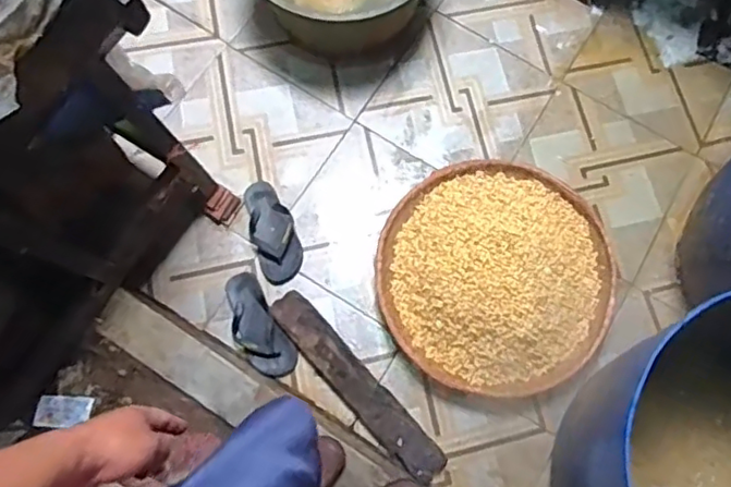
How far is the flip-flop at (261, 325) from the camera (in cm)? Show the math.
Edge pixels: (229, 278), (284, 377)
Physical span ≈ 25.8 cm
Span in pixels = √((284 − 229)² + (377 − 278)²) = 113 px
Focal length ≈ 630 px
Distance = focal length × physical span ÷ span in pixels = 630 × 25.8 ÷ 113 = 143.8 cm
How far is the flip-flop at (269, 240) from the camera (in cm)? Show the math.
Edge pixels: (257, 181), (287, 283)
Physical span ≈ 25.7 cm
Span in pixels = √((287 − 257)² + (283 − 181)²) = 106 px
Distance = focal length × physical span ÷ span in pixels = 630 × 25.7 ÷ 106 = 152.7 cm
